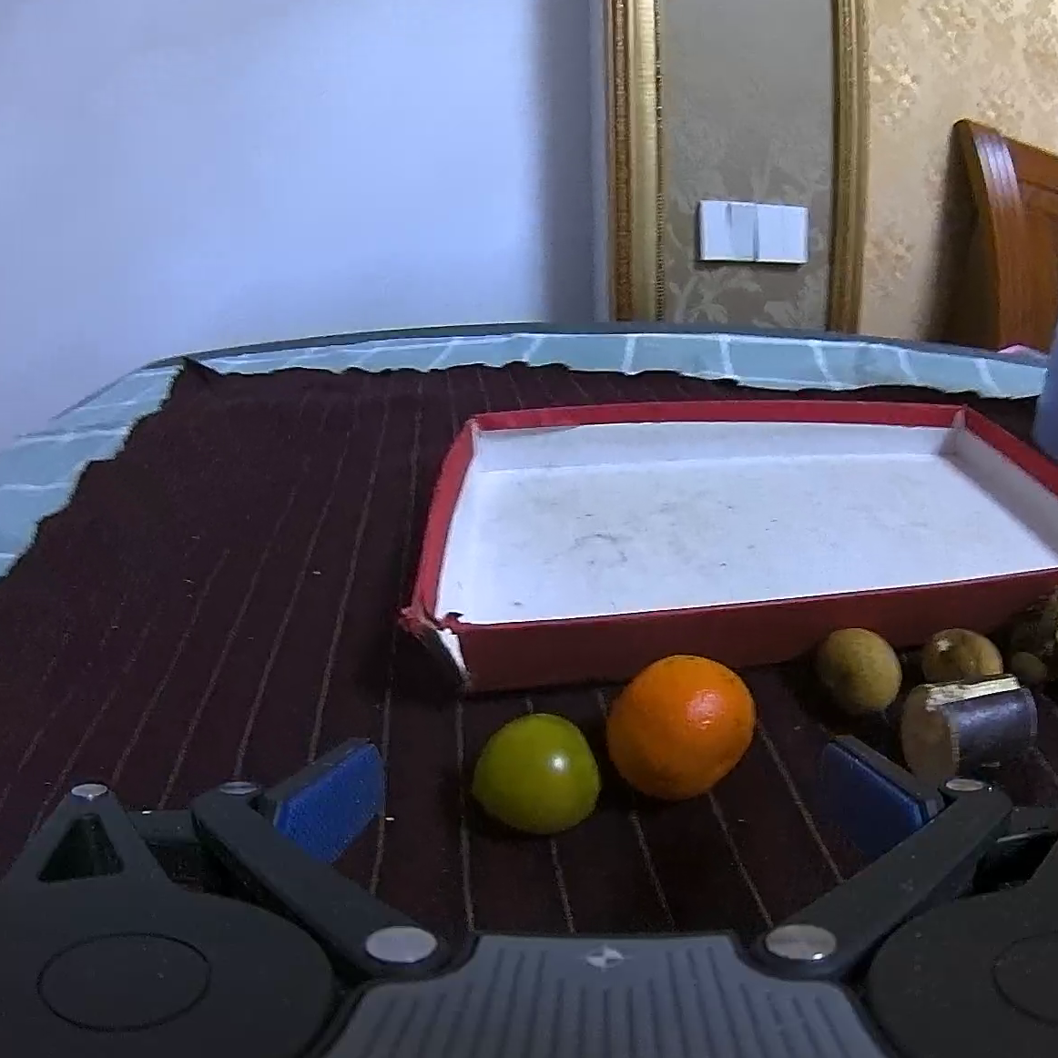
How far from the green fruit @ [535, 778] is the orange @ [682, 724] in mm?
about 40 mm
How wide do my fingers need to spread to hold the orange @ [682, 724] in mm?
about 42 mm
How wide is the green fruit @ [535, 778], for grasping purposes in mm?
about 33 mm
